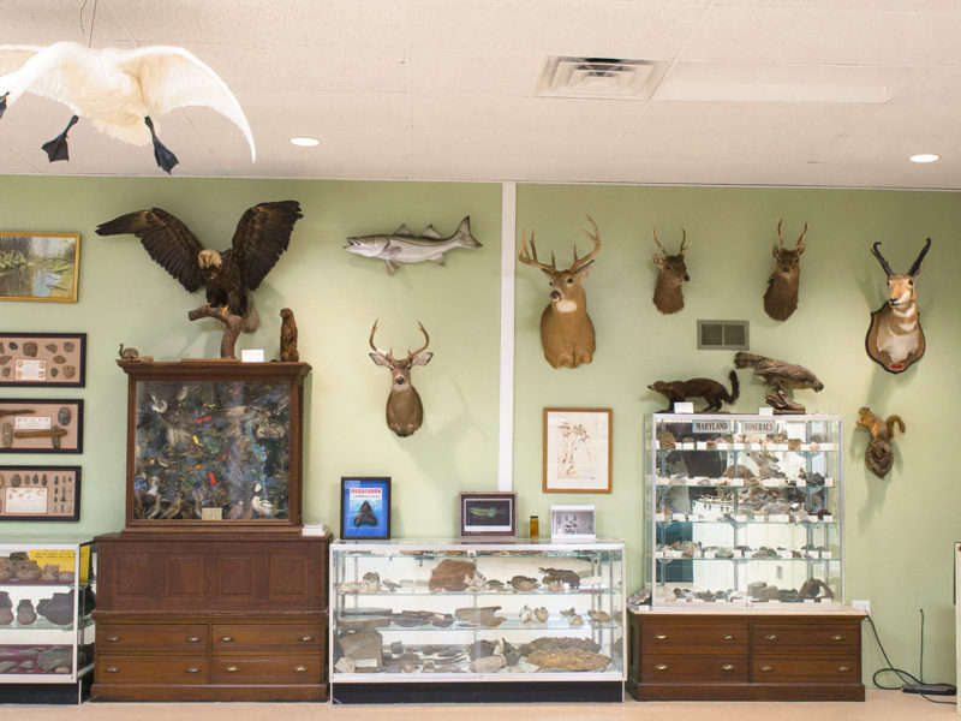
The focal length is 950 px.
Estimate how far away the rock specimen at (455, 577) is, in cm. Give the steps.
Endpoints: (430, 575), (475, 575)
Physical span ≈ 26.9 cm
Span in the image = 475 - 430 = 45 px
Depth = focal length × physical span / span in the image = 950 × 26.9 / 45 = 567.9 cm
